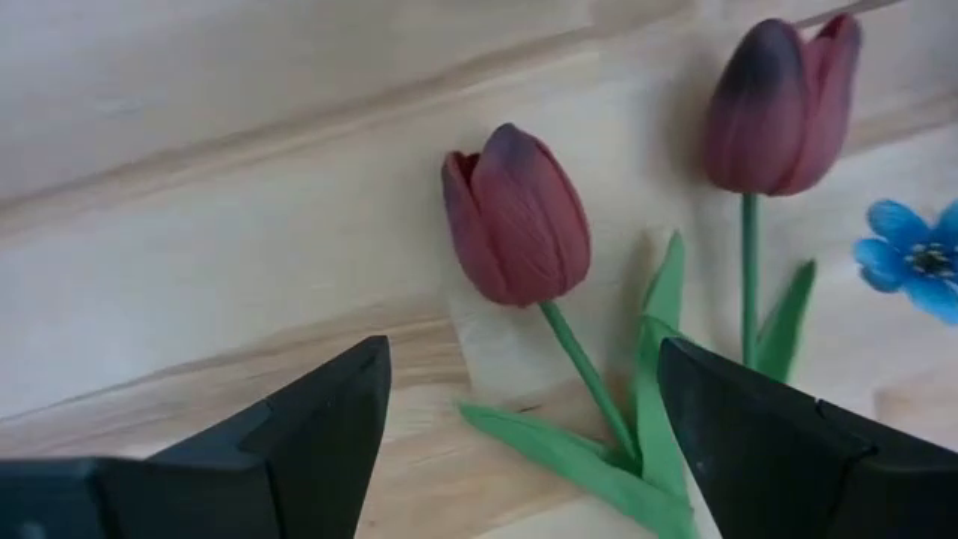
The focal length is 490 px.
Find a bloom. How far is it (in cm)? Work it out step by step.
Position in the image: (514, 207)
Edge pixels: (480, 153), (553, 299)
Apparent span = sqrt((553 - 480)**2 + (299 - 153)**2) = 163 px
Physical span ~ 4.1 cm
Depth = focal length * physical span / apparent span = 490 * 4.1 / 163 = 12.3 cm
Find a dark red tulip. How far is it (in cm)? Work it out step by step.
Position in the image: (776, 125)
Edge pixels: (716, 91), (849, 112)
Apparent span = sqrt((849 - 716)**2 + (112 - 91)**2) = 135 px
Physical span ~ 3.3 cm
Depth = focal length * physical span / apparent span = 490 * 3.3 / 135 = 12.0 cm
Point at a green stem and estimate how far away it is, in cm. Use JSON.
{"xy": [630, 443], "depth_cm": 15.9}
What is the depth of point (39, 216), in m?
0.12
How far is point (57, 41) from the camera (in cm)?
11.9
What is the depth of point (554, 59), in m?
0.14
